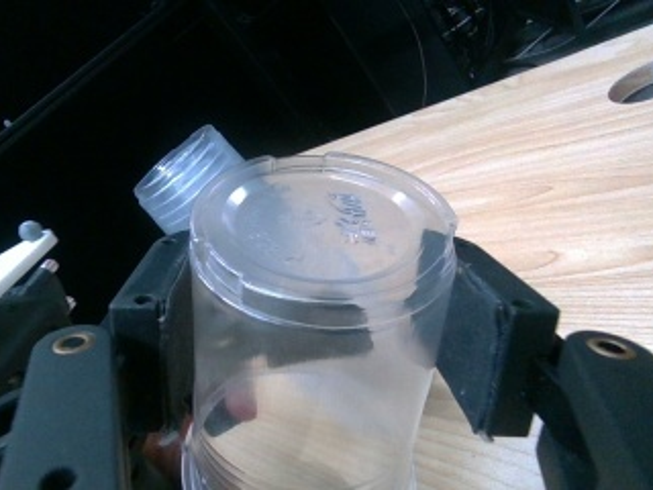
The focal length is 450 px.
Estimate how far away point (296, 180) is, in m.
0.111
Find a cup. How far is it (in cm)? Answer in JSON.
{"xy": [323, 260], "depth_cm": 8.4}
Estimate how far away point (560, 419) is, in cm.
6.7
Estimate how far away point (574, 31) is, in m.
1.544
